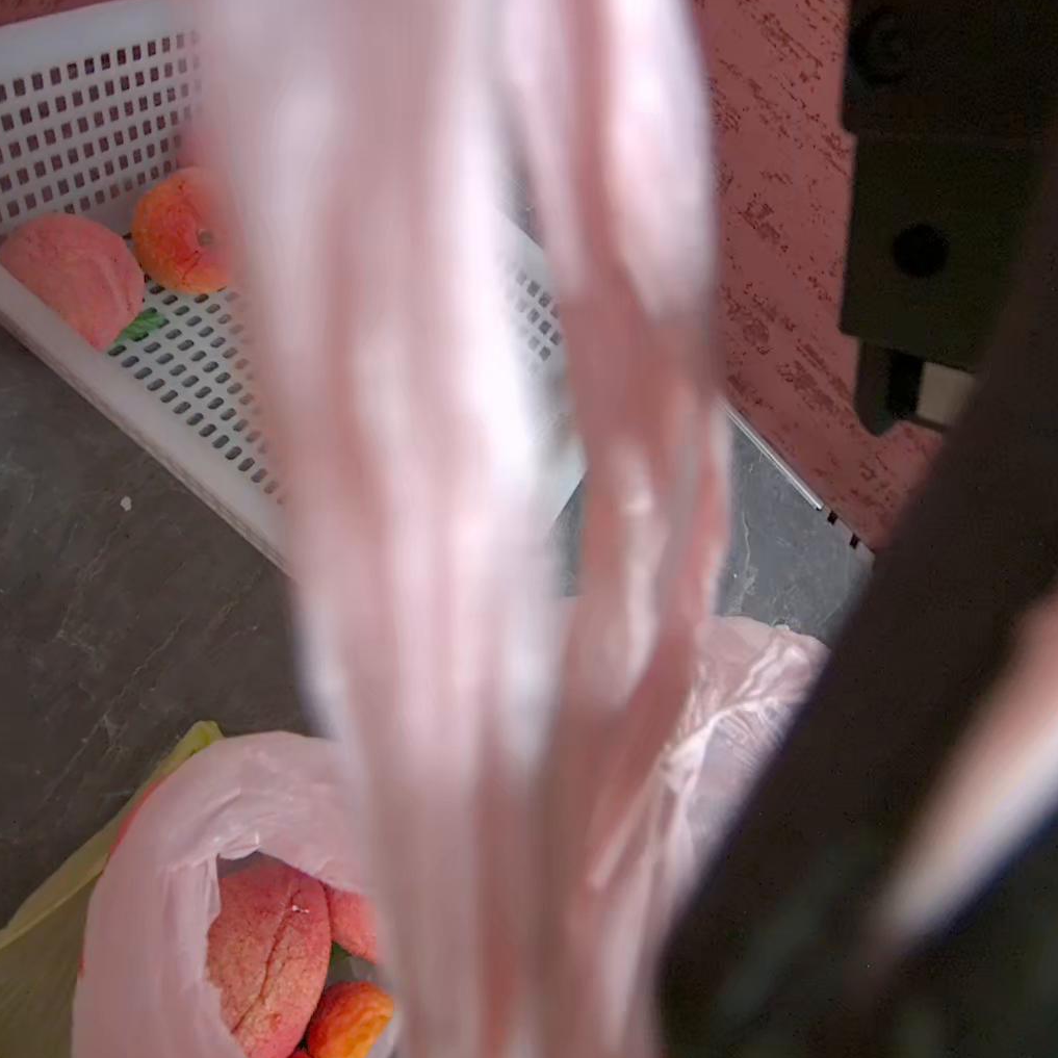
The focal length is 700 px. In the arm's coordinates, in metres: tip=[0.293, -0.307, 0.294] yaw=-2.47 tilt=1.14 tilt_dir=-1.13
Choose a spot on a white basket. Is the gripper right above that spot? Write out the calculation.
White basket: at (30, 117)
Going straight down, the gripper lands at: (228, 952)
Offset right in the image ≈ -0.188 m
Offset up in the image ≈ 0.339 m
Image right, in the arm's axes = (cos(yaw), sin(yaw)) = (cos(-2.47), sin(-2.47)) = (-0.783, -0.622)
Image up, in the arm's axes = (-sin(yaw), cos(yaw)) = (0.622, -0.783)
Move = offset right · image right + offset up · image up = -0.188 · (-0.783, -0.622) + 0.339 · (0.622, -0.783) = (0.358, -0.149) m
New position = tip + move = (0.293, -0.307) + (0.358, -0.149) = (0.651, -0.456) m
Length of the move = √(0.358² + (-0.149)²) = 0.388 m
Lined up (within 0.02 m)? 0.388 ≥ 0.02, so no
